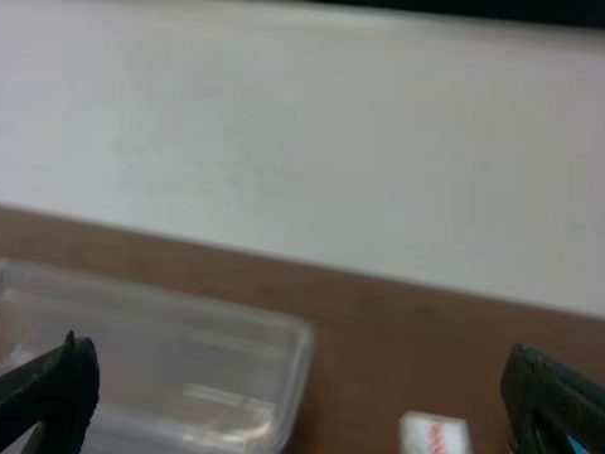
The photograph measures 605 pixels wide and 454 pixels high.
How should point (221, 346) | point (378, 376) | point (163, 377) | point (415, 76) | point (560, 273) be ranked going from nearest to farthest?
1. point (221, 346)
2. point (163, 377)
3. point (378, 376)
4. point (415, 76)
5. point (560, 273)

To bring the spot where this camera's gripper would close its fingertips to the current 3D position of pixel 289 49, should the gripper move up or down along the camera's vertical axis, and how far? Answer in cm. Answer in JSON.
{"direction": "up", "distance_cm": 26.8}

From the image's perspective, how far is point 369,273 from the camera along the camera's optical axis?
65.2 cm

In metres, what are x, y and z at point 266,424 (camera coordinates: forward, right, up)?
(0.370, -0.033, -0.179)

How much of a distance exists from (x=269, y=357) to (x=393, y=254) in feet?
1.059

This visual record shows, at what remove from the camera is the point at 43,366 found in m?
0.077

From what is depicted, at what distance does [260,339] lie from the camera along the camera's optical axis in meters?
0.363

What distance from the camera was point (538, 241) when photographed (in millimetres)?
585

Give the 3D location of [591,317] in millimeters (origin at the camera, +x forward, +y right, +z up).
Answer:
(612, 434, -135)

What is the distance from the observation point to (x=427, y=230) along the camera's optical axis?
0.607 metres

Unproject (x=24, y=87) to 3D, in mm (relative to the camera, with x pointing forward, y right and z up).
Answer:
(634, -437, 219)

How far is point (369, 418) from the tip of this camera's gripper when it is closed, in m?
0.337

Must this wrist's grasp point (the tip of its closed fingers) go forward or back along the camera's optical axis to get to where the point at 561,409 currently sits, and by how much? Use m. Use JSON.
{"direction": "back", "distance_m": 0.019}

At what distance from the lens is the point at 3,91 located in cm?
64.5

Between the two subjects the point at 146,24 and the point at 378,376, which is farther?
the point at 146,24

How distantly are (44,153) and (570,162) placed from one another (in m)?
0.791

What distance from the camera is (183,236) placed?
2.206 feet

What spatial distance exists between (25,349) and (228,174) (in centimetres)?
33.7

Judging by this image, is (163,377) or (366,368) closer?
(163,377)

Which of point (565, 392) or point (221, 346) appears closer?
point (565, 392)

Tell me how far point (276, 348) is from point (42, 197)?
571 mm

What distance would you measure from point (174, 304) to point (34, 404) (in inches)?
11.78

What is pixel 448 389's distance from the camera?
43.9 cm

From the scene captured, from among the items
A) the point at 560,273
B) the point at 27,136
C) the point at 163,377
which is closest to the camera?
the point at 163,377

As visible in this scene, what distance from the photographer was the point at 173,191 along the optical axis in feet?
2.110

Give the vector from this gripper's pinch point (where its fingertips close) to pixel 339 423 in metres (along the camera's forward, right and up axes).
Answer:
(0.287, 0.036, -0.149)

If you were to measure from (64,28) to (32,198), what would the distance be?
29.9 centimetres
